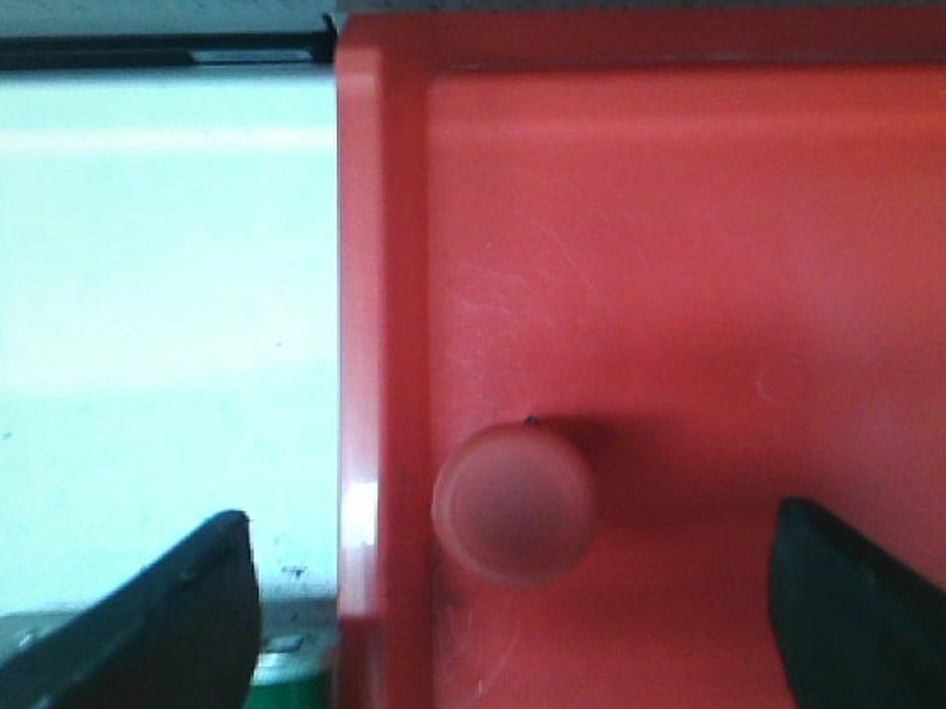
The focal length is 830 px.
> To avoid the red tray at 737,210, does the gripper go right or left?
left
> Looking from the red button at 513,501 in the image, is the red tray at 737,210 up or down?
up
> Seen from the wrist camera, is moving the red tray at 737,210 toward the red button at 513,501 a move to the right or to the left?
left
> Judging by depth from the camera, is the red tray at 737,210 closer or farther than the red button at 513,501?
farther
